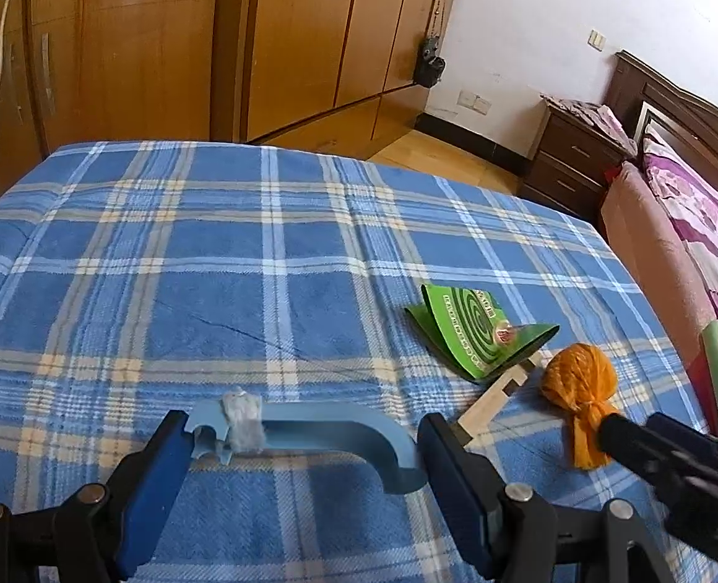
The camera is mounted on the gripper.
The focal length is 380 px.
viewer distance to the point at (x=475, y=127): 196.2 centimeters
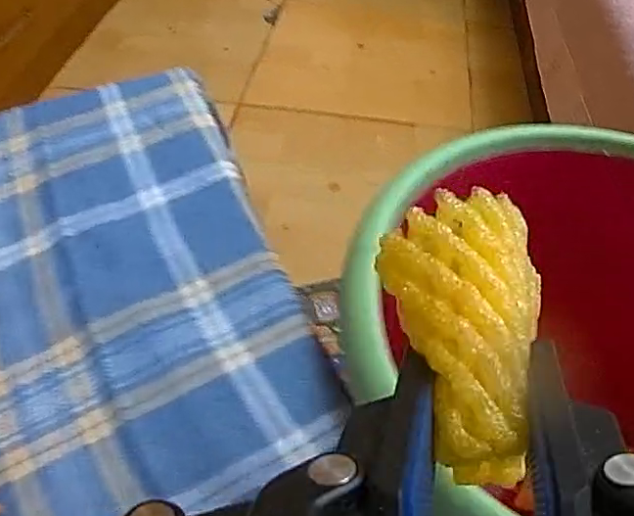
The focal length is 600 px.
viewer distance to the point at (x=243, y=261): 28.0 centimeters
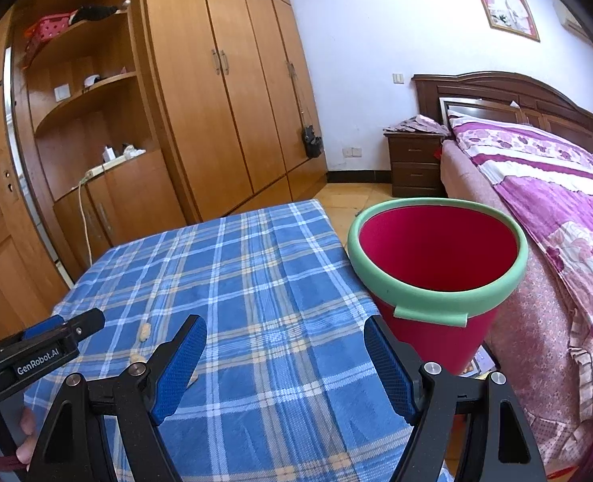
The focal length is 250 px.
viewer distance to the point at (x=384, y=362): 8.4 centimeters
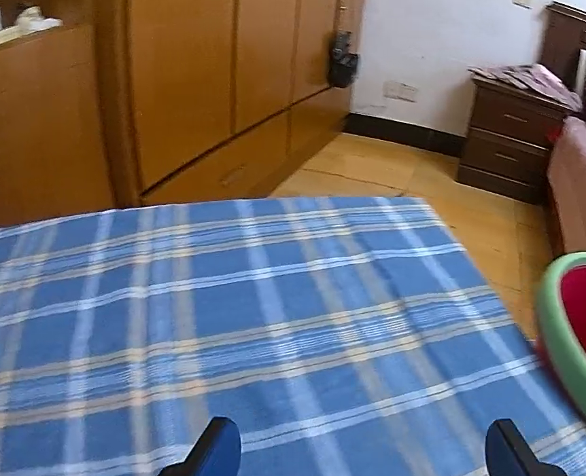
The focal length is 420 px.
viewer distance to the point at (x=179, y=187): 105.4 centimeters
